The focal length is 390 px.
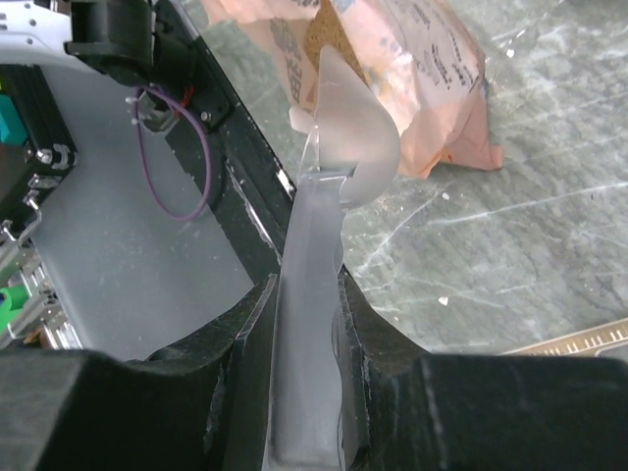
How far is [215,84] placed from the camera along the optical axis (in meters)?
0.491

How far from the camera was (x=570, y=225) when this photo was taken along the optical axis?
343mm

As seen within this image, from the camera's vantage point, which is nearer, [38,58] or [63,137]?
[38,58]

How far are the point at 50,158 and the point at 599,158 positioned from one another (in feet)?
2.298

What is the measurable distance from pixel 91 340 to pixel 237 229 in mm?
372

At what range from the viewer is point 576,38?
0.331m

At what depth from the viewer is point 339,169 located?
170 millimetres

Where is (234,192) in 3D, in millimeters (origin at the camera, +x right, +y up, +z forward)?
(-112, 52, 495)

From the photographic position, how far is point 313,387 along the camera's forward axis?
112mm

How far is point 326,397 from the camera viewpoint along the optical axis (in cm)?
11.0

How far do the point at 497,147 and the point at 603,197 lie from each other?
0.099 m

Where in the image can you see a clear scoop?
[343, 129]

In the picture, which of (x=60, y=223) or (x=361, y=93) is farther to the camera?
(x=60, y=223)

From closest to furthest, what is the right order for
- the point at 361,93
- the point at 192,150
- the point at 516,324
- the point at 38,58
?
the point at 361,93 → the point at 516,324 → the point at 38,58 → the point at 192,150

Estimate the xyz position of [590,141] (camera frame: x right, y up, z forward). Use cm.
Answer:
(23.4, 8.0, 33.2)

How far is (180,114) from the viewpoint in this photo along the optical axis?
20.54 inches

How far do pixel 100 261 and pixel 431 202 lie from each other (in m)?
0.529

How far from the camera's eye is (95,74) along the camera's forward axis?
1.946 feet
